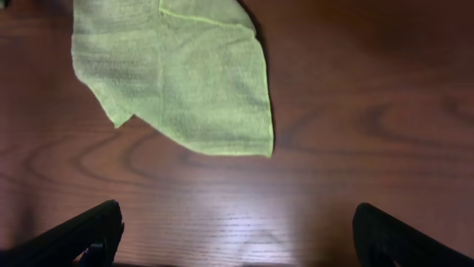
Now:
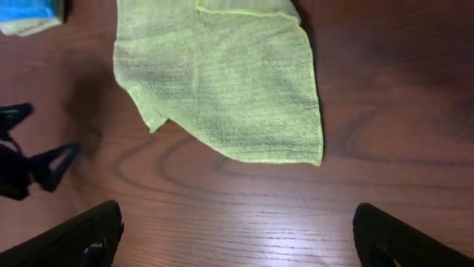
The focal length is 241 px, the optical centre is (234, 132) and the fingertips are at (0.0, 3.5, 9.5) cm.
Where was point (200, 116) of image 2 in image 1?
[166, 113]
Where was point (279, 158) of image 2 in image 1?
[237, 151]
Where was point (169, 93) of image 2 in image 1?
[135, 91]
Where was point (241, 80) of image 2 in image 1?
[204, 82]
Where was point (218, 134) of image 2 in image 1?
[183, 130]
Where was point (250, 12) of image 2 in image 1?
[212, 21]
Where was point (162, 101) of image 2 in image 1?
[128, 98]
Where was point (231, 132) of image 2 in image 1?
[195, 128]
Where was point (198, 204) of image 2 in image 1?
[164, 193]
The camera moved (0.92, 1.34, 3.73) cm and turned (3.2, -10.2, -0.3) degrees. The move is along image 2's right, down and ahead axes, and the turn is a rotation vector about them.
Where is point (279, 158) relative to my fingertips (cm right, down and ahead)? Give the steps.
Same point in image 1: (237, 151)
Lens distortion: small
With the camera's turn undone = (237, 151) rotated by (-3.2, 10.2, 0.3) degrees = (280, 165)
Shift in y = 165 − 158 = 7 px, too small to triangulate
Depth ≈ 26.0 cm
Right of the camera = (x − centre x) × depth / focal length = (279 − 234) × 26.0 / 241 = 4.9 cm
Down from the camera = (y − centre y) × depth / focal length = (158 − 132) × 26.0 / 241 = 2.8 cm
From the fingertips = (right, down, depth) − fingertips = (4.9, 2.8, 26.0) − (0.0, 3.5, 9.5) = (4.9, -0.7, 16.5) cm
Between the fingers? no
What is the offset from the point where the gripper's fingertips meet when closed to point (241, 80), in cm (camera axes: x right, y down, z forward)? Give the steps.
Same point in image 1: (204, 82)
Lens distortion: small
With the camera's turn undone = (204, 82) rotated by (-3.2, 10.2, 0.3) degrees = (247, 96)
Shift in y = 96 − 80 = 16 px
Pixels from centre = 96 − 132 = -36 px
Depth = (focal length × move down − pixels from centre × move ahead) / shift = (241 × 1.34 − (-36) × 3.73) / 16 = (322.94 − (-134.28)) / 16 = 457.22 / 16 = 28.6 cm
Right of the camera = (x − centre x) × depth / focal length = (241 − 234) × 28.6 / 241 = 0.8 cm
Down from the camera = (y − centre y) × depth / focal length = (80 − 132) × 28.6 / 241 = -6.2 cm
From the fingertips = (right, down, depth) − fingertips = (0.8, -6.2, 28.6) − (0.0, 3.5, 9.5) = (0.8, -9.7, 19.1) cm
Between the fingers? no
